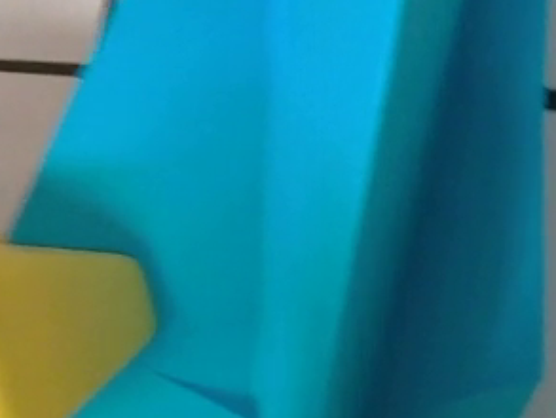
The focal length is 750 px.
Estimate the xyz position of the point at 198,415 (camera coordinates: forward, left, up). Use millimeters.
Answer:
(123, 13, -35)

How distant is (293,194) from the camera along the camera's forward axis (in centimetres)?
11.3

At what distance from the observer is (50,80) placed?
8.47 inches

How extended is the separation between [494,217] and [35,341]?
0.264 ft

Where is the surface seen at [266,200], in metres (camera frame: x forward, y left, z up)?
(0.121, 0.002, 0.001)

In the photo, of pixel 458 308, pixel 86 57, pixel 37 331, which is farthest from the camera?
pixel 86 57

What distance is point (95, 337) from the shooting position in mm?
117

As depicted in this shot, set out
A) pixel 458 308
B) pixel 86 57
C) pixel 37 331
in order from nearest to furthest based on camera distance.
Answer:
pixel 37 331 → pixel 458 308 → pixel 86 57

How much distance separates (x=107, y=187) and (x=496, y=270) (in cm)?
6.8

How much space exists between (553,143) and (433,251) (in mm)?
28

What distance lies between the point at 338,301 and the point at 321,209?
0.52 inches

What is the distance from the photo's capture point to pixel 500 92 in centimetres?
13.8

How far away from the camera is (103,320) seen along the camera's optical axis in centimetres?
11.8

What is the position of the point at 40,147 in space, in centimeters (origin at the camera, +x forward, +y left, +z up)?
(21.3, 6.8, 1.8)

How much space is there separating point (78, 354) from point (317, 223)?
0.138 feet

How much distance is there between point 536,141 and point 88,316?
0.269 feet

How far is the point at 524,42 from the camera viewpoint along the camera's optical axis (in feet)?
0.455

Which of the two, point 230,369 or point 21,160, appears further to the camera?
point 21,160

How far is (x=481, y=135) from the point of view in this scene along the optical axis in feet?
0.450

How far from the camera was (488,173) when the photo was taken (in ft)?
0.447

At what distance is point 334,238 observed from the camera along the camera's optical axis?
0.107 metres

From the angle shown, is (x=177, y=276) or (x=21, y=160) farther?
(x=21, y=160)
